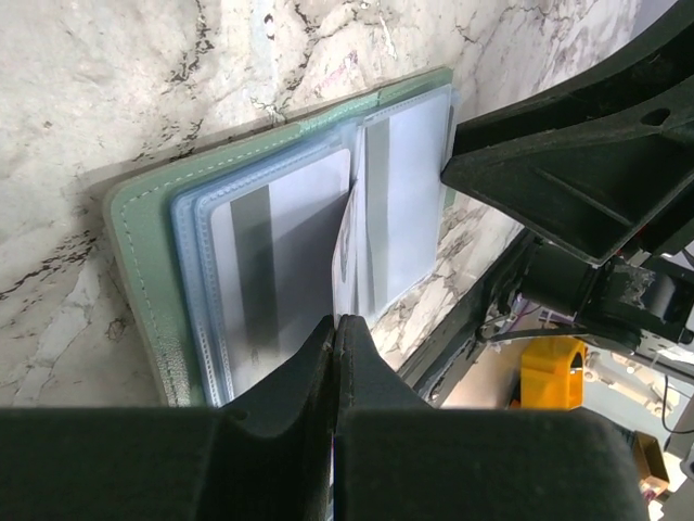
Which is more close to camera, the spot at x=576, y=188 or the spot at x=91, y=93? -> the spot at x=91, y=93
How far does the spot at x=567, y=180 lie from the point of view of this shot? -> 0.19 metres
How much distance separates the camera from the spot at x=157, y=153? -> 0.11 metres
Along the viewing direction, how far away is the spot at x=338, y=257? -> 0.15 metres
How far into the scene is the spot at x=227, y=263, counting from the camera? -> 0.12 metres
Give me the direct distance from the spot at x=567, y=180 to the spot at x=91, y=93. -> 0.17 metres
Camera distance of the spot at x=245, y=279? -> 0.13 metres
